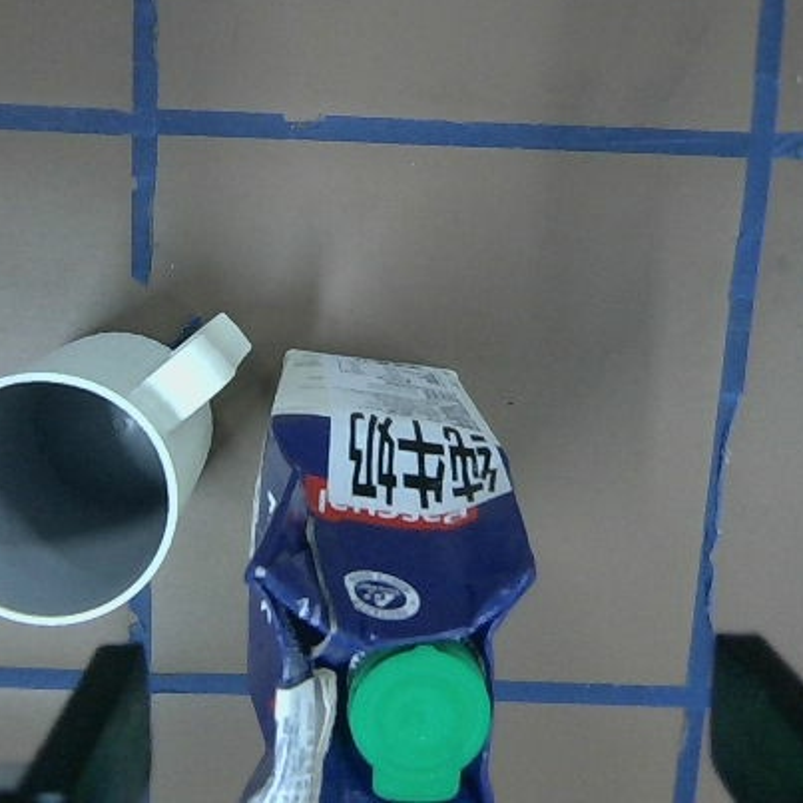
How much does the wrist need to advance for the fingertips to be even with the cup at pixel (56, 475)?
22.3 centimetres
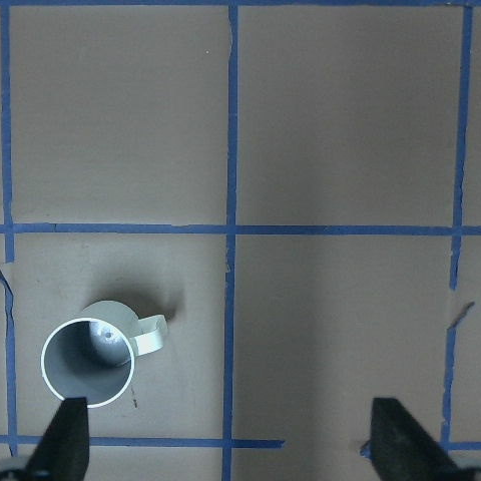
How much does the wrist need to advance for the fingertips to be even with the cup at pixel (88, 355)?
33.8 centimetres
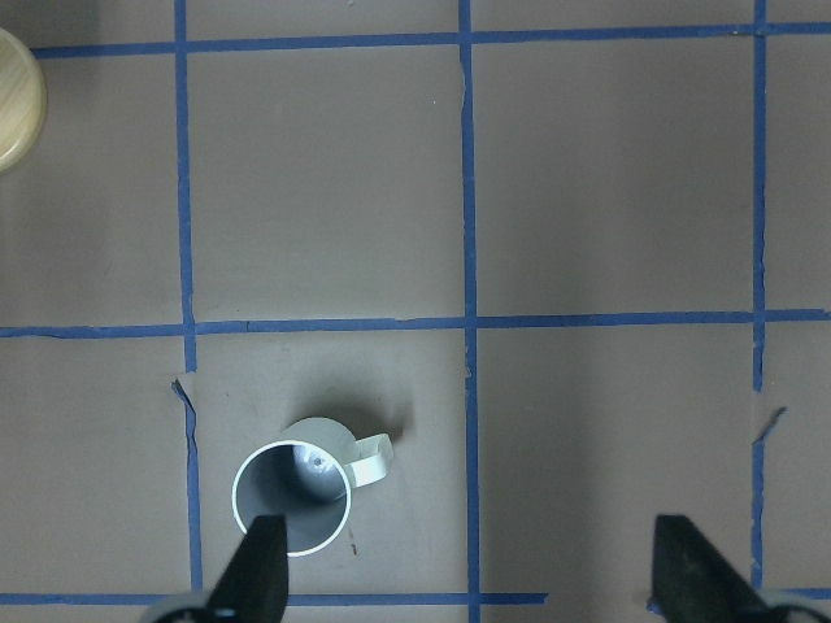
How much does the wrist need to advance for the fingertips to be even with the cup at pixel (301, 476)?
34.5 centimetres
